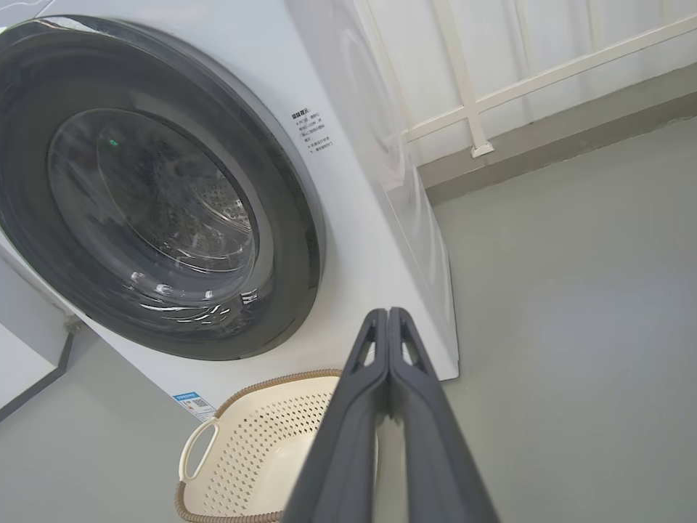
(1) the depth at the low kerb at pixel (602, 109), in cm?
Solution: The camera sees the low kerb at pixel (602, 109) at a depth of 105.1 cm.
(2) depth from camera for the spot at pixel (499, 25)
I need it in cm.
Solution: The scene depth at the spot at pixel (499, 25) is 99.3 cm.
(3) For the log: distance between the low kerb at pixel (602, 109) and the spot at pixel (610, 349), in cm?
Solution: The spot at pixel (610, 349) lies at a distance from the low kerb at pixel (602, 109) of about 91.1 cm.
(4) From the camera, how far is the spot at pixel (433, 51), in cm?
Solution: From the look of it, the spot at pixel (433, 51) is 104.9 cm from the camera.
